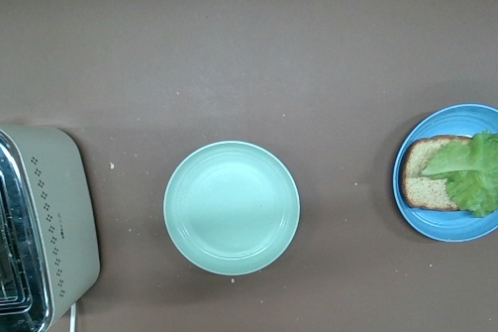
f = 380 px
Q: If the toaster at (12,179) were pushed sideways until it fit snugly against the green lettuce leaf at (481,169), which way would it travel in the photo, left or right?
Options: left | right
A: right
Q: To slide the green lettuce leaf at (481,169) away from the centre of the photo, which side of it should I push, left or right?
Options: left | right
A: left
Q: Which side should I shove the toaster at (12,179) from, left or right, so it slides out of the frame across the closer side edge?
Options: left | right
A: right
